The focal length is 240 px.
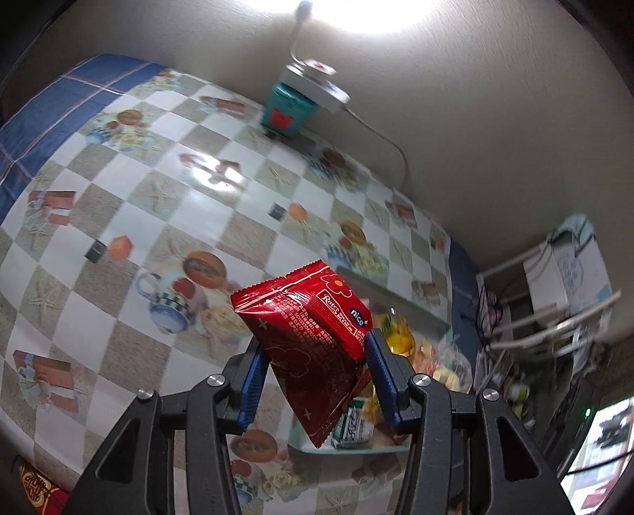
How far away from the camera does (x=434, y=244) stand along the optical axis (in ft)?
1.783

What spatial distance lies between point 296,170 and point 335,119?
0.160m

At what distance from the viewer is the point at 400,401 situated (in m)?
0.068

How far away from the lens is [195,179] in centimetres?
27.9

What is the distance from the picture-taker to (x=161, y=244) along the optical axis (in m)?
0.232

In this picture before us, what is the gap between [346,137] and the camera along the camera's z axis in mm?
452

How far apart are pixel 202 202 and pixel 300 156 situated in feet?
0.689

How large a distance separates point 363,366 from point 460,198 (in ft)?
1.905

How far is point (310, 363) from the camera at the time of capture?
10.2 cm

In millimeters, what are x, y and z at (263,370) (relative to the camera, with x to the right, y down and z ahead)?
(-23, 43, 99)

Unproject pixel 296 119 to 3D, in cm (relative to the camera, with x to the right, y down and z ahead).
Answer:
(-3.5, -26.8, 36.5)

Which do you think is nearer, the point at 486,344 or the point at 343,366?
the point at 343,366

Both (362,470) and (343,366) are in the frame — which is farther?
(362,470)

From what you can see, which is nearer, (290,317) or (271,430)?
(290,317)

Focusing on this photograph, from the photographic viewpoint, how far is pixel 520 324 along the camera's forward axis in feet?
1.640

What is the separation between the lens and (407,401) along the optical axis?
69 millimetres

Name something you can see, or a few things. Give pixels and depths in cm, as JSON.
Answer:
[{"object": "red snack packet", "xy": [309, 341], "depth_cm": 10.0}, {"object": "checkered tablecloth", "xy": [119, 222], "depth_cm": 20.7}]

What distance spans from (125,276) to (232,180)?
7.58 inches
